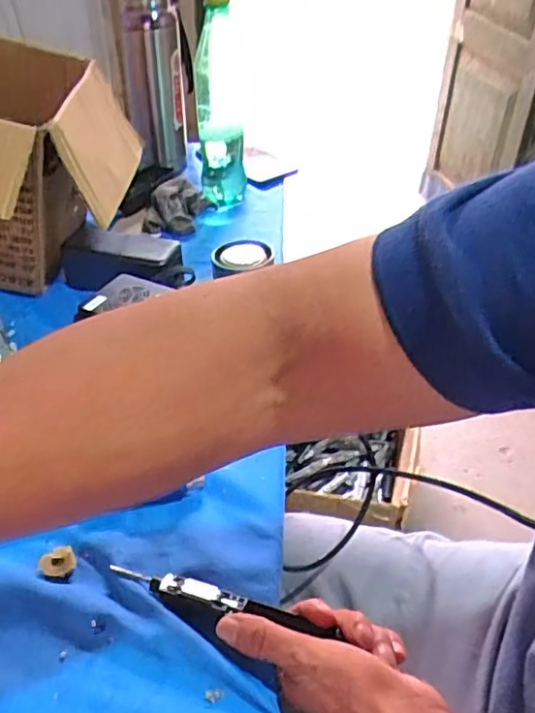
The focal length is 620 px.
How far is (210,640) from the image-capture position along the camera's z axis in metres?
0.36

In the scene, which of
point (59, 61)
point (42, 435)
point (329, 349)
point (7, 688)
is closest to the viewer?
point (42, 435)

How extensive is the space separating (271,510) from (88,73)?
0.51 metres

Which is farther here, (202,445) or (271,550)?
(271,550)

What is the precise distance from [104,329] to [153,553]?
0.708 ft

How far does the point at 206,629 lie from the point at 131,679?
0.178 feet

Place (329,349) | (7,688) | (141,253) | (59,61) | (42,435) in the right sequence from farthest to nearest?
(59,61), (141,253), (7,688), (329,349), (42,435)

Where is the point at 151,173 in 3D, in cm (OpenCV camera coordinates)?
(-15.7, -23.9, 85.3)

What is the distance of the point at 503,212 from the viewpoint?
0.824 ft

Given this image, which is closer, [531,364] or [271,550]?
[531,364]

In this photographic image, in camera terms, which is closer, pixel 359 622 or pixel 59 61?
pixel 359 622

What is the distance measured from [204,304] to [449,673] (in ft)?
1.21

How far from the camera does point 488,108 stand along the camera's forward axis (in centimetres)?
187.0

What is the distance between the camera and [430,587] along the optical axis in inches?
19.65

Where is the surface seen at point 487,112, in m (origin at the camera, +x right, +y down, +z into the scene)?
(0.588, -0.647, 1.874)

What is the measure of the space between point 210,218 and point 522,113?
1.27 meters

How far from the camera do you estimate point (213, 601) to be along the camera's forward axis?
14.65 inches

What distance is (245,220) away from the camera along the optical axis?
82.7 centimetres

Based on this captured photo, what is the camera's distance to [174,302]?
0.27 m

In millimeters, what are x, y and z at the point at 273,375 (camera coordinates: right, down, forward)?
(2, 9, 272)

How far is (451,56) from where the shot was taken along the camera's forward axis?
6.662ft

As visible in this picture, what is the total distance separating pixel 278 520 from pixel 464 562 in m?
0.18

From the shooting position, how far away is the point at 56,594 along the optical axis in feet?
1.25
